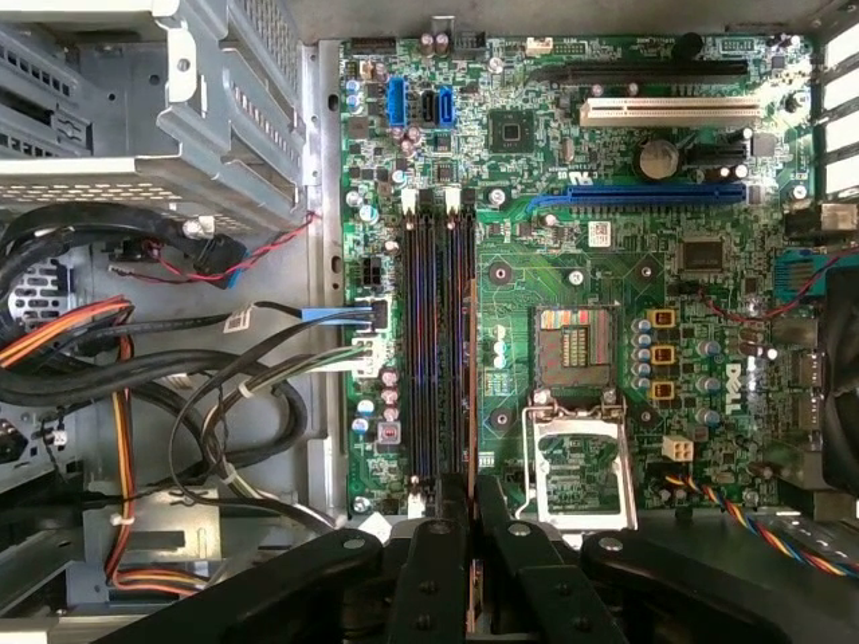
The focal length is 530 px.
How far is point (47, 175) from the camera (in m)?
0.14
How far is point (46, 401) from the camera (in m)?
0.19
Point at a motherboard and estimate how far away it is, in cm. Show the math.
Location: (580, 215)
Edges: (345, 281), (807, 281)
Apparent size = 807 - 345 = 462 px
True size: about 23.2 cm
Depth = focal length * true size / apparent size = 530 * 23.2 / 462 = 26.6 cm
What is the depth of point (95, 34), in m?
0.27
